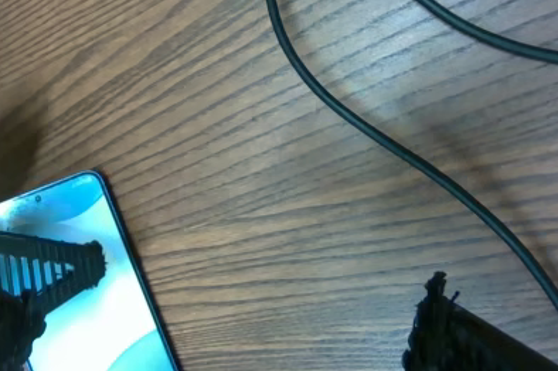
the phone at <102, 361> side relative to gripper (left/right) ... left
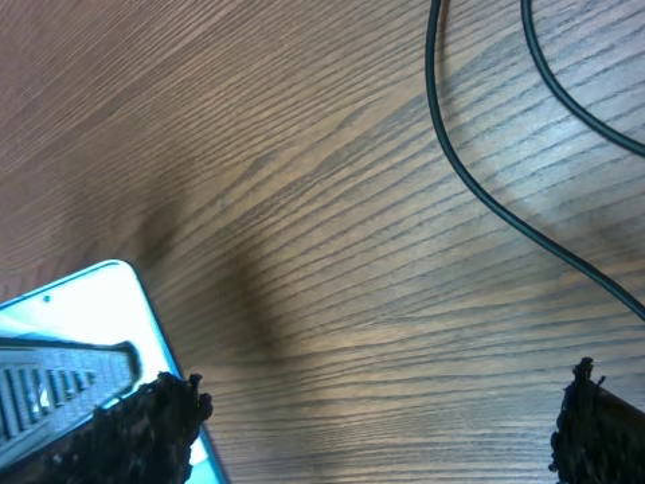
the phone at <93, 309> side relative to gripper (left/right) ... left
